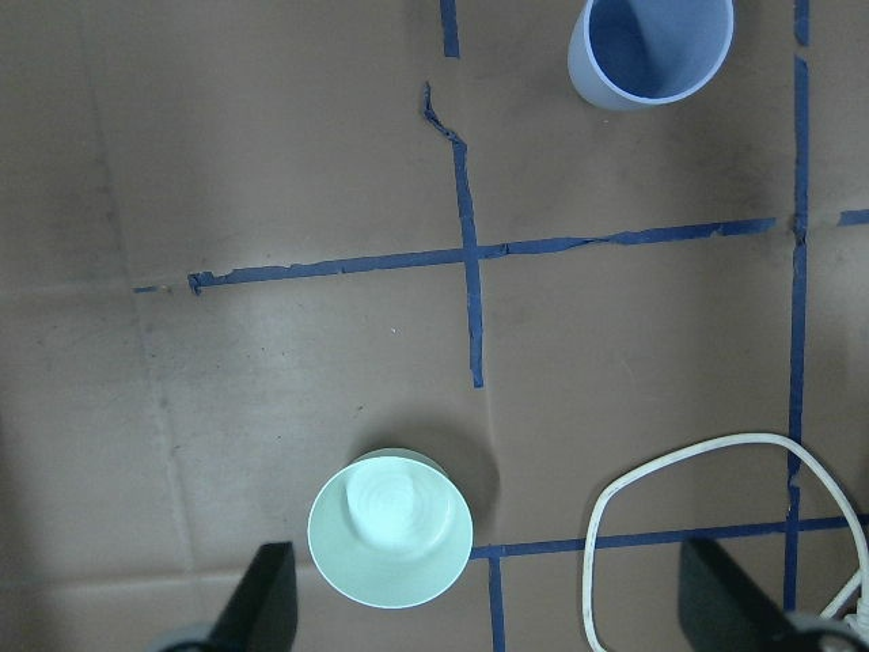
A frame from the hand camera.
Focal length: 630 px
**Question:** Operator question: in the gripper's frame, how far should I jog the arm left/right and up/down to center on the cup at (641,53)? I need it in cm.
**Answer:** 12.4 cm right and 21.7 cm up

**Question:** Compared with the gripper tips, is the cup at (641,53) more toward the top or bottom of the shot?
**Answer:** top

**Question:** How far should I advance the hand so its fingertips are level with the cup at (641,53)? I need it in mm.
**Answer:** ~282 mm

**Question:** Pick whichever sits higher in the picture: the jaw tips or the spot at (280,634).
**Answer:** the jaw tips

